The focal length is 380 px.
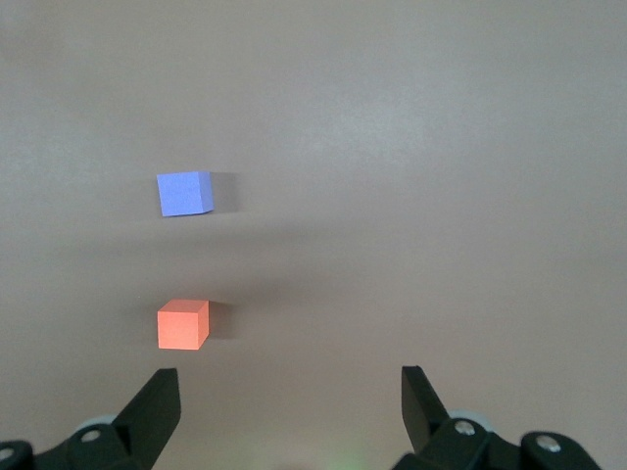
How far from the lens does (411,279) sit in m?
0.617

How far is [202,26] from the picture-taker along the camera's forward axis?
1.824ft

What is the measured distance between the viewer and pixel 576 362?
0.639m

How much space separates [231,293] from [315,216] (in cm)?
18.7

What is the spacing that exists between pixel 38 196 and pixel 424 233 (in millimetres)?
619

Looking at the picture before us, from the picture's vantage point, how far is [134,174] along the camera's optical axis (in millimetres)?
593

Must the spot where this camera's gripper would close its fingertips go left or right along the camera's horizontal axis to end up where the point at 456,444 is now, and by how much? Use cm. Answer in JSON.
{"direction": "right", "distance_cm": 4.7}

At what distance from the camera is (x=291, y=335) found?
2.083ft

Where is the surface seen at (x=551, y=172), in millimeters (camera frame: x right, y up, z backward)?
(367, 100, -587)

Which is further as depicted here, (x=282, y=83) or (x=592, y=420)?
(x=592, y=420)

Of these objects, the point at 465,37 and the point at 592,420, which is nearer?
the point at 465,37

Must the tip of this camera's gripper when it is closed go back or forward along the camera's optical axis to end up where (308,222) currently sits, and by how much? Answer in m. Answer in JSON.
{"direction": "forward", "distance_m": 0.439}

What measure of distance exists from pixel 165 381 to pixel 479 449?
0.357 ft

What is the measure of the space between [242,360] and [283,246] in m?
0.212

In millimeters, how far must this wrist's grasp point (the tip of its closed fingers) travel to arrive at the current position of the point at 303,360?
502

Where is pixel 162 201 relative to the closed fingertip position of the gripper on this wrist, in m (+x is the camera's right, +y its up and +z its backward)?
(-0.208, 0.110, -0.374)

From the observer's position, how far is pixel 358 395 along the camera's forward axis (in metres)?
0.652

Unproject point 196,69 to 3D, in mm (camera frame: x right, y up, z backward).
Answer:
(-180, 252, -566)

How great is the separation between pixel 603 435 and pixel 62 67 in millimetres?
1080

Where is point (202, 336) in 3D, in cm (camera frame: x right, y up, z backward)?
(-17.9, -15.7, -59.6)

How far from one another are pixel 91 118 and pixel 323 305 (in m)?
0.467

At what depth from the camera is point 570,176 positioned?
23.13 inches

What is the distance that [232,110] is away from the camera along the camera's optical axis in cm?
57.5

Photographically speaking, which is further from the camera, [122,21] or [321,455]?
[321,455]

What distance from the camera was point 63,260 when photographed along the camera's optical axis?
616mm
